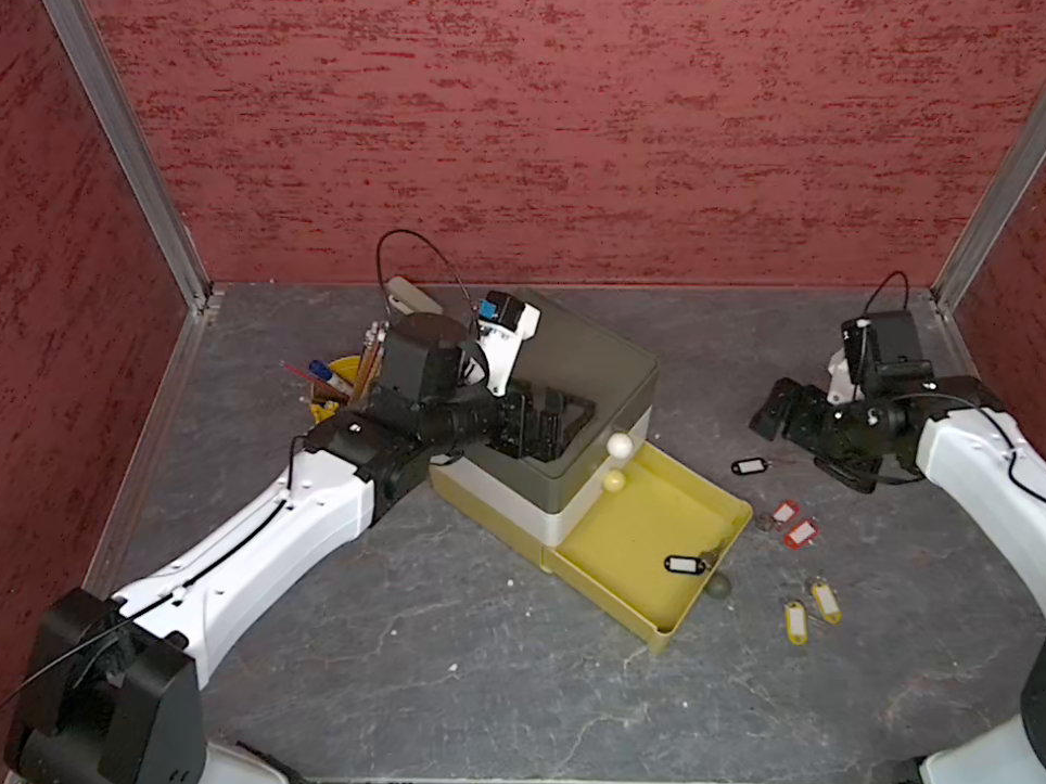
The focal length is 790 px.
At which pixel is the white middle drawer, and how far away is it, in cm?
(494, 487), 85.1 cm
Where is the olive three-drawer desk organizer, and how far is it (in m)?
(533, 503), 0.829 m
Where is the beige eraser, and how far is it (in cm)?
(402, 294), 118.4 cm
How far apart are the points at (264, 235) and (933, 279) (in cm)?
105.3
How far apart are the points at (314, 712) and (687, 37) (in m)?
0.879
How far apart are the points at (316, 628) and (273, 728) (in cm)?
11.0
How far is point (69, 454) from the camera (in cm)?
94.5
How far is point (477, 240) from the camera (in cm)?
119.4
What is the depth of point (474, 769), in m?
0.802
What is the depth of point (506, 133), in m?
1.057
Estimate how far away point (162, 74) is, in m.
0.987
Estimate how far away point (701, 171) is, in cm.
110.1
